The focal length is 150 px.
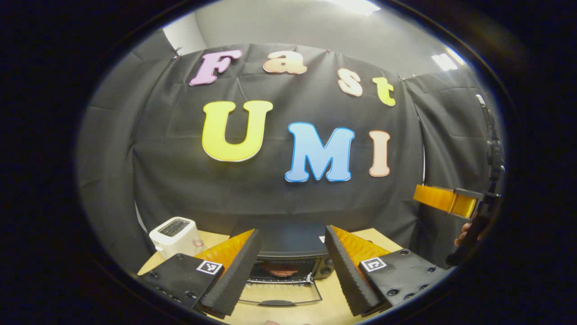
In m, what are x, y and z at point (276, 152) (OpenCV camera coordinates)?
(-0.058, -0.072, 0.668)

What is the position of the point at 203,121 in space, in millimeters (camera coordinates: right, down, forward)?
(-427, -255, 601)

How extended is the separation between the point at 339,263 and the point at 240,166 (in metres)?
0.623

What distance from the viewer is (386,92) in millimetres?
719

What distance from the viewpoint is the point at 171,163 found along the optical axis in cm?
57.3

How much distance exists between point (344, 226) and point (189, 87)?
4.324 ft

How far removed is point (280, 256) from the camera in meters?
0.321

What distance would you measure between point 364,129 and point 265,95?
0.593 meters

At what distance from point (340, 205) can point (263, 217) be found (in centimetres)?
41.9

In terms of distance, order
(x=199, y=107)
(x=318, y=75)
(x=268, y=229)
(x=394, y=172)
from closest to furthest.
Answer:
(x=268, y=229) → (x=199, y=107) → (x=318, y=75) → (x=394, y=172)

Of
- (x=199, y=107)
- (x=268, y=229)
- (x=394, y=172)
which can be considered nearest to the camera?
(x=268, y=229)

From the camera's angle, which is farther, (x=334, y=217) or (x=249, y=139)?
(x=334, y=217)

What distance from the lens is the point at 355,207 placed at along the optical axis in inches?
29.51

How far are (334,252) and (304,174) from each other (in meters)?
0.596

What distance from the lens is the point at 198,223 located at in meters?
0.626

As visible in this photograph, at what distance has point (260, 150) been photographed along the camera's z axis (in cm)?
65.6

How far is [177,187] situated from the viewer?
1.930 feet

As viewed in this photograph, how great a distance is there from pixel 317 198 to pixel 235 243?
63.9 cm

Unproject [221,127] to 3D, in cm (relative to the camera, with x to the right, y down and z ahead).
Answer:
(-31.9, -20.5, 61.2)

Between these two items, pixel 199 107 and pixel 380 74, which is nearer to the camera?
pixel 199 107

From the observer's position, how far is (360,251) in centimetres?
8.4

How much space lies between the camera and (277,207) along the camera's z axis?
0.677 m

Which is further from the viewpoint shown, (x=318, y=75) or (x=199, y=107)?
(x=318, y=75)
